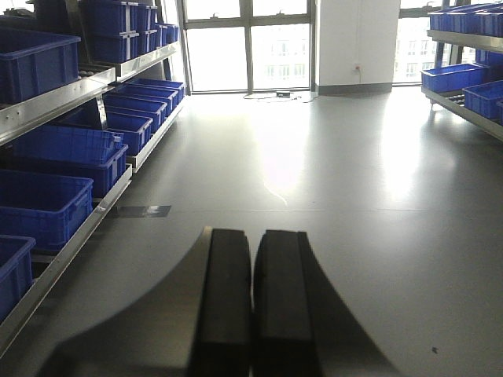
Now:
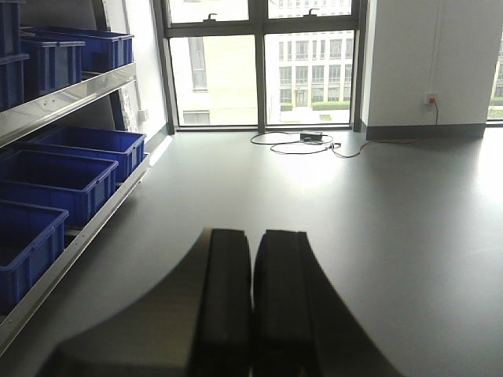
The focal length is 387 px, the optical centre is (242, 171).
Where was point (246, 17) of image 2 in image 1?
[238, 15]
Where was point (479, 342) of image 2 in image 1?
[437, 308]
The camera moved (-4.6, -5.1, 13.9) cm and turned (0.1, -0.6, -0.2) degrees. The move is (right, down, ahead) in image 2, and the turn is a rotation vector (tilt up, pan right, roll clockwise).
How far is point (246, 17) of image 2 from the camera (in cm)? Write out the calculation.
Same point in image 1: (238, 15)
Lens distortion: small
Without the rotation = (238, 15) rotated by (-0.1, 0.6, 0.2) degrees = (243, 16)
Disparity in x = 243 - 246 = -3 px, too small to triangulate
Depth by eye ≈ 319.1 cm
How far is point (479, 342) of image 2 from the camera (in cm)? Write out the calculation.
Same point in image 1: (437, 308)
Lens distortion: small
Without the rotation = (437, 308) rotated by (-0.1, 0.6, 0.2) degrees = (442, 310)
Disparity in x = 442 - 479 = -37 px
Pixels from centre = 442 - 242 = 200 px
Depth = (focal length * move right - pixels from centre * move ahead) / disparity = (387 * (-4.6) - 200 * 13.9) / (-37) = (-1780.2 - 2780) / (-37) = -4560.2 / (-37) = 123.2 cm
